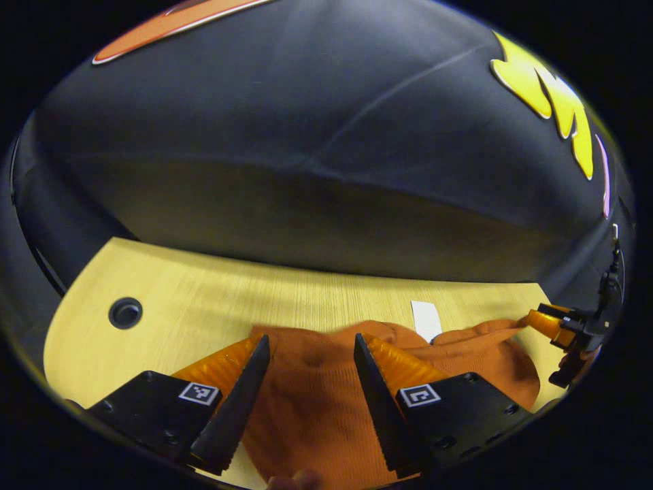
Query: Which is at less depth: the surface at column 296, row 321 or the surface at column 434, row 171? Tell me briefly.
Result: The surface at column 434, row 171, I think.
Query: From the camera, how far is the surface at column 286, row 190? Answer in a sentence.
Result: The depth is 19.7 cm.
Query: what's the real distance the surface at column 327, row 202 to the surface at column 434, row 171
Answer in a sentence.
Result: That's roughly 11.3 cm.
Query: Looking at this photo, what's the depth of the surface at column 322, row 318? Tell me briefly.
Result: 25.3 cm.
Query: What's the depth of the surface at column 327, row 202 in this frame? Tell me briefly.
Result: 20.9 cm.
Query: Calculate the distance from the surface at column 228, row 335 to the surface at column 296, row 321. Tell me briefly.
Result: About 8.3 cm.
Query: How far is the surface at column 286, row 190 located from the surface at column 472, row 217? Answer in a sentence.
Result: It's about 21.8 cm.
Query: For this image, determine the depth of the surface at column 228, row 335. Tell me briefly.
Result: 20.6 cm from the camera.
